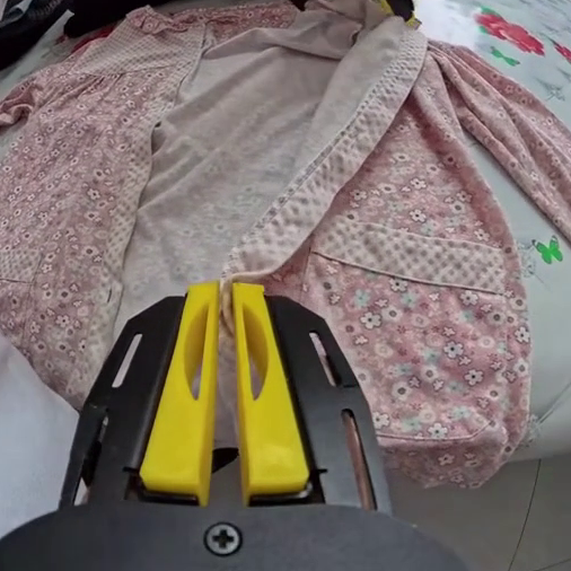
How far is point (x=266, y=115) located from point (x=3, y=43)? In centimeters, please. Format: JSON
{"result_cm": 75.9}

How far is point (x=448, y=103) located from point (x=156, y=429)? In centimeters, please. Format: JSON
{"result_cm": 35.5}

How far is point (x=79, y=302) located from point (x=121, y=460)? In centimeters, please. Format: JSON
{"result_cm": 22.7}

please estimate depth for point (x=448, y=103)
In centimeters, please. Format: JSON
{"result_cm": 27.1}

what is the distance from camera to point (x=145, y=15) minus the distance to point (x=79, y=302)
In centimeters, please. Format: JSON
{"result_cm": 12.9}

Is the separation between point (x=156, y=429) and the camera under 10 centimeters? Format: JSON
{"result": true}

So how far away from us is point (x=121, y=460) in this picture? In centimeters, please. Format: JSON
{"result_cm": 5.4}

